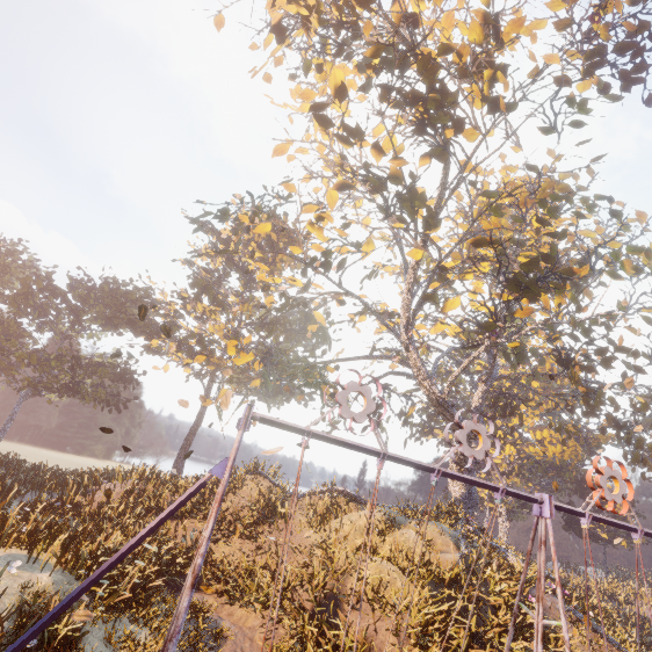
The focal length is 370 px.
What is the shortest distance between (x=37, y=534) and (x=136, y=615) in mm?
4379

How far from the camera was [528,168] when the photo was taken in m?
15.1

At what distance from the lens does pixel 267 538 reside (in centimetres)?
1636

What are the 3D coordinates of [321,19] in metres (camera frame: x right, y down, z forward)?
(-0.11, -10.04, 12.44)

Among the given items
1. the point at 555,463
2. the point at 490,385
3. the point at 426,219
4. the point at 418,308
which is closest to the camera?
the point at 426,219

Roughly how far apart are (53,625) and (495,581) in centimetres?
1345

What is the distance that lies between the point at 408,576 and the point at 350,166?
1726cm

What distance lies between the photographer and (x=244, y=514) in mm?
18466

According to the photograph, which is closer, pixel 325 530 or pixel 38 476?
pixel 325 530

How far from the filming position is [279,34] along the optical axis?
1396 centimetres

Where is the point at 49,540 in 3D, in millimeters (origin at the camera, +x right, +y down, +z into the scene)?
(-9189, 7142, 12456)

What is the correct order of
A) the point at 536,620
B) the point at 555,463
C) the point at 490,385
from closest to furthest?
1. the point at 536,620
2. the point at 490,385
3. the point at 555,463

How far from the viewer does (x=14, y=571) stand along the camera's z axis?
9864mm

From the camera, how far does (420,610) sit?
1174cm

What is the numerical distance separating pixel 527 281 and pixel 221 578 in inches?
684

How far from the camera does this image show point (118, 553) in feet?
16.3

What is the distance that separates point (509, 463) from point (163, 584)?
46.5m

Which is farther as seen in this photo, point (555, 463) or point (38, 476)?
point (555, 463)

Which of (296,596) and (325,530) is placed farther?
(325,530)

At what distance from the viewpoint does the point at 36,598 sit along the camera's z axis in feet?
30.3

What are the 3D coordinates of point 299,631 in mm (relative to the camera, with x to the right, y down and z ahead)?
(-840, 10054, 11967)

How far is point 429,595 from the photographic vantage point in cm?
1236

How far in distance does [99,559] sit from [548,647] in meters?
16.2
